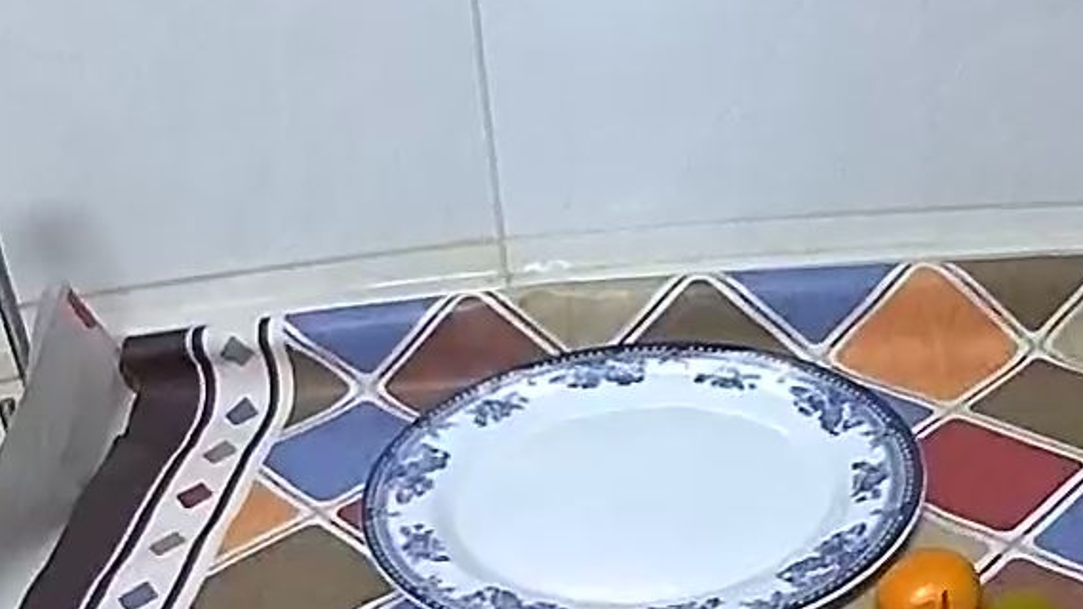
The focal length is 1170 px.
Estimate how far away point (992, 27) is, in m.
0.526
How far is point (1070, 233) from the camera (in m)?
0.573
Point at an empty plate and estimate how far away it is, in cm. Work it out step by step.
Location: (644, 490)
Edges: (364, 521), (922, 478)
Size in pixels = sqrt((922 - 364)^2 + (521 - 478)^2) = 560 px
Physical size ≈ 21.5 cm
Depth = focal length * physical size / size in pixels = 1170 * 21.5 / 560 = 44.9 cm
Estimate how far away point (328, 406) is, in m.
0.555
